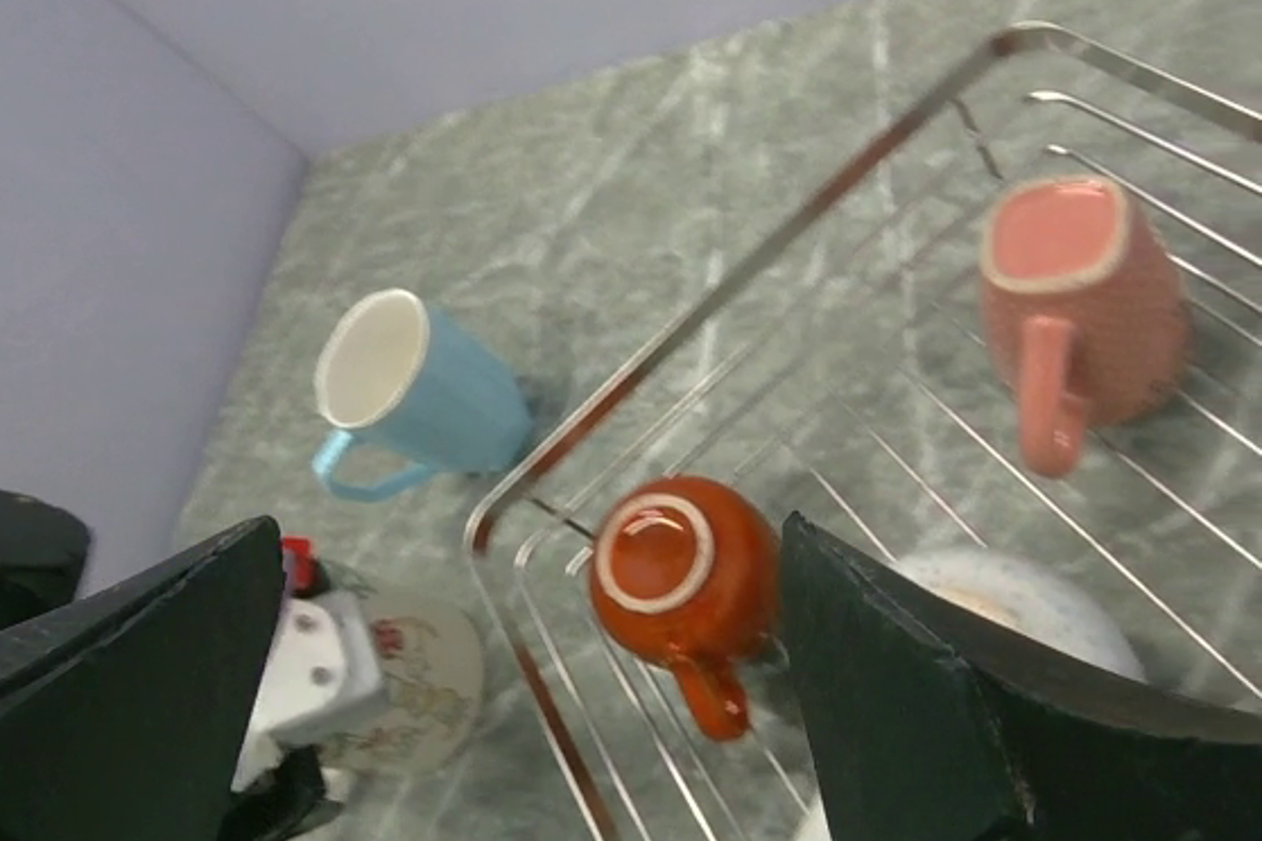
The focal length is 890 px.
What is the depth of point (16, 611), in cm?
25.8
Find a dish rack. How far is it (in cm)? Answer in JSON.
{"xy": [862, 414], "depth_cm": 42.6}
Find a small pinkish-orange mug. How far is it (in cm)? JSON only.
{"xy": [1084, 301], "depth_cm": 28.0}
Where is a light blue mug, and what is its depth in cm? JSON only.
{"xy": [410, 385], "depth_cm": 45.7}
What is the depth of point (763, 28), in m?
0.56
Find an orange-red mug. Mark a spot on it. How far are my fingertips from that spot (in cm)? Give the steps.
Where the fingertips would meet: at (523, 542), depth ≈ 14.9 cm
Orange-red mug: at (686, 555), depth ≈ 35.5 cm
Ahead = object depth - fingertip depth = 35.5 - 14.9 = 20.6 cm
Right of the fingertips ≈ 5.8 cm
Down from the fingertips ≈ 3.1 cm
Straight-line distance = √(ahead² + right² + down²) = √(20.6² + 5.8² + 3.1²) = 21.6 cm
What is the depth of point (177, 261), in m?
0.77
